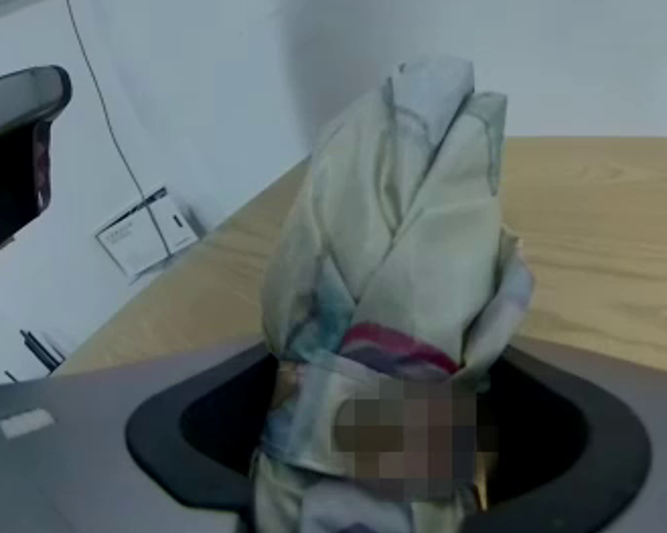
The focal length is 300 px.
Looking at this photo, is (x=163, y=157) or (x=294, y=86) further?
(x=163, y=157)

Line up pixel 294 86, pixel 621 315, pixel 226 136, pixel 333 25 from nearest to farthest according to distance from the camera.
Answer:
pixel 621 315 → pixel 333 25 → pixel 294 86 → pixel 226 136

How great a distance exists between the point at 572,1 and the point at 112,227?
1334mm

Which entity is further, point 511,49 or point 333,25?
point 333,25

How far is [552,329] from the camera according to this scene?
153 millimetres

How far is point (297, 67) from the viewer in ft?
1.46

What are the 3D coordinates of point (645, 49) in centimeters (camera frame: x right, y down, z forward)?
(29.6, -18.8, 14.9)

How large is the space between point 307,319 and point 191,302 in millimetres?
273

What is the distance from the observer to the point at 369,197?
0.304 ft

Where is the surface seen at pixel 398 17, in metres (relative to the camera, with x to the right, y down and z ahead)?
(0.073, -0.300, 0.284)

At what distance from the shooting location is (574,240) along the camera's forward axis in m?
0.18

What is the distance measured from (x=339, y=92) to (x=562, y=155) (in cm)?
34.1

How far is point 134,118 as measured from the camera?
0.94m

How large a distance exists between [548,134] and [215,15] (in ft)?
2.06

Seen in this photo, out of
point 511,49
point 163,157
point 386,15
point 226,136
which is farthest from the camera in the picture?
point 163,157

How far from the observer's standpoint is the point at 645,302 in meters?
0.13

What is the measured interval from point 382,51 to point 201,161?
30.31 inches

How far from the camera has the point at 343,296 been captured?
0.292 feet

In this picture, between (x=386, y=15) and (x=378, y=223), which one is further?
(x=386, y=15)

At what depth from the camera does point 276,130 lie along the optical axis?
0.59 m

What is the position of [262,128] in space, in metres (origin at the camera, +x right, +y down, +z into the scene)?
(-0.163, -0.293, 0.618)

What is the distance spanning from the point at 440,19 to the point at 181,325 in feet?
1.43

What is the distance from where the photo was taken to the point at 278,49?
17.23 inches
